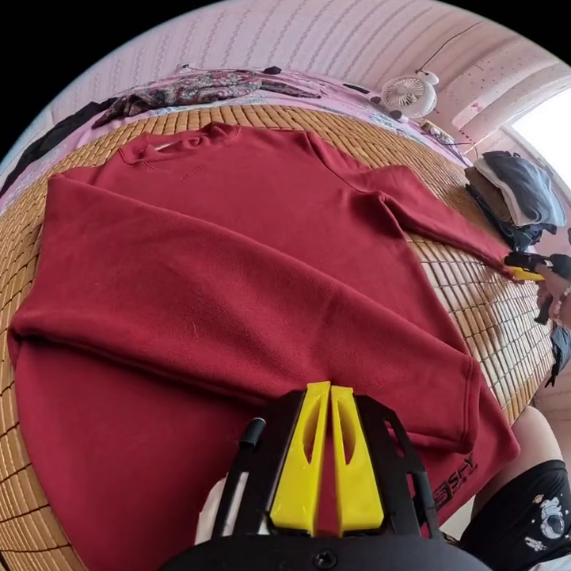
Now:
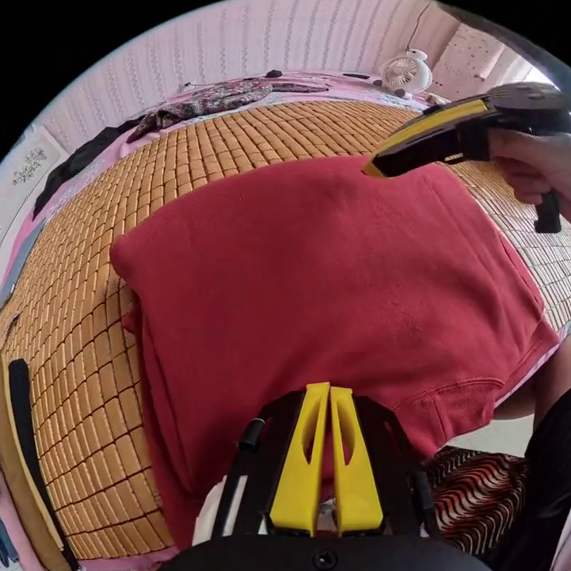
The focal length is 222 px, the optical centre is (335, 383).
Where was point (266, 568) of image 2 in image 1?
on the gripper
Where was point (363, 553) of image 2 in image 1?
on the gripper
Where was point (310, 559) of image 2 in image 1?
on the gripper
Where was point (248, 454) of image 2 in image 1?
on the gripper
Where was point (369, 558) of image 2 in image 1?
on the gripper
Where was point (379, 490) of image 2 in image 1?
on the gripper
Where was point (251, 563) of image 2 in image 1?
on the gripper
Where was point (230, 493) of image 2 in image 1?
on the gripper
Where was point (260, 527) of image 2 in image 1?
on the gripper
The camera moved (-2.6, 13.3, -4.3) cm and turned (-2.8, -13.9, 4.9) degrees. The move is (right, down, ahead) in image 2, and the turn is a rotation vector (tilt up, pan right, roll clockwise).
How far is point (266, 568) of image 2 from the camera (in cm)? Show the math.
Match in image 1: it moves with the camera, so can't triangulate
Depth by eye ≈ 4.2 cm
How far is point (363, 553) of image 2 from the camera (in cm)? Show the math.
Match in image 1: it moves with the camera, so can't triangulate
Depth by eye ≈ 4.6 cm
